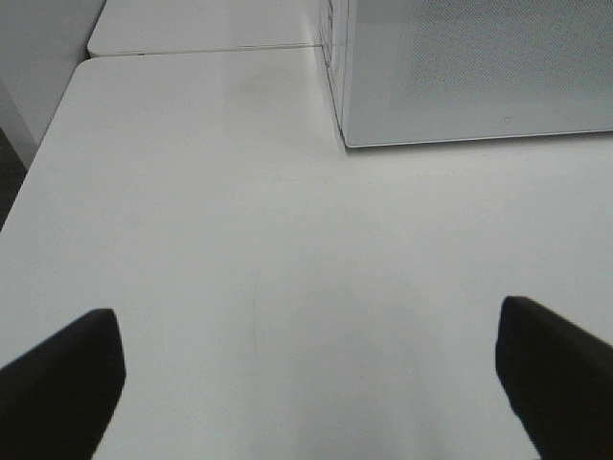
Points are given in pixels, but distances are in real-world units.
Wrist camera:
Distance of the spot at (532, 60) relative to the spot at (92, 333)? Roughly is fine.
Answer:
My estimate is 0.49 metres.
From this vantage point, how far off is the spot at (388, 325)? Roughly is fine.
Answer:
It's roughly 0.40 metres from the lens.
Find the difference in distance from the camera, the spot at (22, 81) versus the spot at (92, 333). Roughly is fine.
Answer:
0.43 metres, approximately.
Who's farther from the camera here, the spot at (100, 107) or the spot at (532, 60)?
Answer:
Probably the spot at (100, 107).
